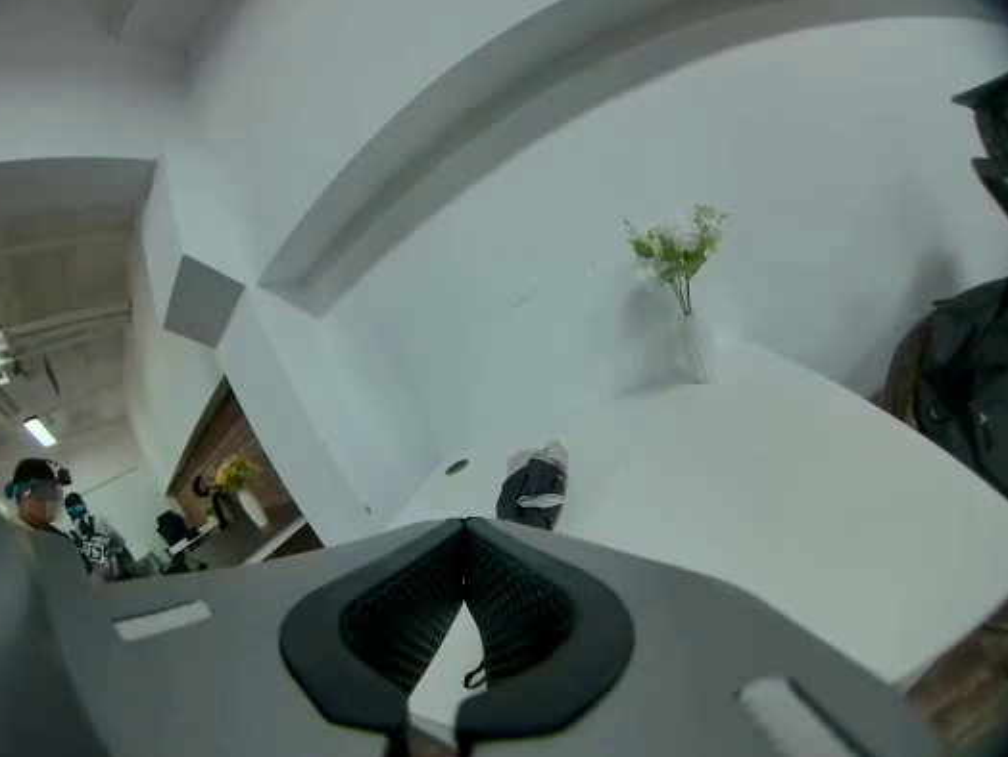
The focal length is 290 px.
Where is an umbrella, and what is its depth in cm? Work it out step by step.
Pixel: (532, 483)
Edges: (508, 476), (566, 489)
Apparent span = sqrt((566 - 508)^2 + (489 - 476)^2) = 59 px
Real span: about 7.9 cm
Distance = focal length * real span / apparent span = 290 * 7.9 / 59 = 38.8 cm
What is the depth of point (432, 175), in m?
0.589
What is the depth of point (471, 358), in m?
0.699
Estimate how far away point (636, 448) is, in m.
0.392
